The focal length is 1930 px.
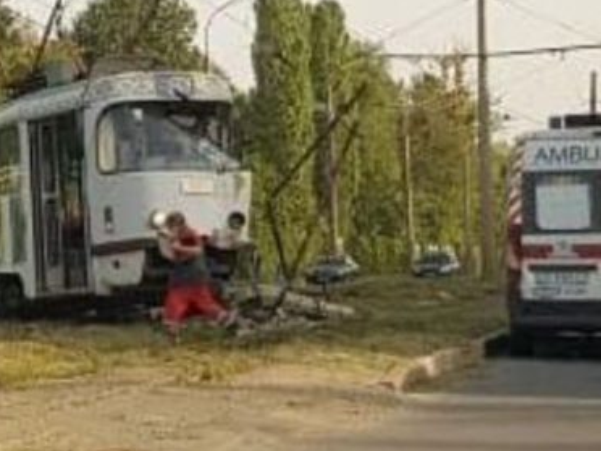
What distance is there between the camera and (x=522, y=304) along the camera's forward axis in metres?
22.7

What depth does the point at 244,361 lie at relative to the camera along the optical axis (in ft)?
62.8

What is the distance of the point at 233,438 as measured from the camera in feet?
45.3

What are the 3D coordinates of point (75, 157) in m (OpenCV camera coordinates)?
(-2.76, -0.83, 23.57)

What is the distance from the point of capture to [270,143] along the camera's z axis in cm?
7097

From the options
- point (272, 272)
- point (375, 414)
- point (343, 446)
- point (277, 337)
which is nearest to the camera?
point (343, 446)

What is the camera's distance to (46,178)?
2399cm

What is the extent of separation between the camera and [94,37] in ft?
223

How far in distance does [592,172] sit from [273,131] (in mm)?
48322

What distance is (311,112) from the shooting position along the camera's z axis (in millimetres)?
71624

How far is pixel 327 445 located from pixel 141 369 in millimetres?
4554

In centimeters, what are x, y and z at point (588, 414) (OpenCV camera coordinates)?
(239, 157, 1611)

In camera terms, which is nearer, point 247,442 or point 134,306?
point 247,442

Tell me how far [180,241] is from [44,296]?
10.4 ft

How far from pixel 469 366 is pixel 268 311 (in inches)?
140

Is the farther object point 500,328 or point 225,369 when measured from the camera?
point 500,328

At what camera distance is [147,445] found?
42.7ft

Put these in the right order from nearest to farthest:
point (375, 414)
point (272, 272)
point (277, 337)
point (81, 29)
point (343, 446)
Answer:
point (343, 446), point (375, 414), point (277, 337), point (272, 272), point (81, 29)

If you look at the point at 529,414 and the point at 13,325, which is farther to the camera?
the point at 13,325

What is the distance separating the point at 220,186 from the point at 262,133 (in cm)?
4605

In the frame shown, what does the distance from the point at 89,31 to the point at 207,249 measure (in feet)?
150

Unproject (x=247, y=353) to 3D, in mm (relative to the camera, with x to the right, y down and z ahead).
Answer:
(-546, 1326, 20047)

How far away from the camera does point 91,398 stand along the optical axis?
1562 cm
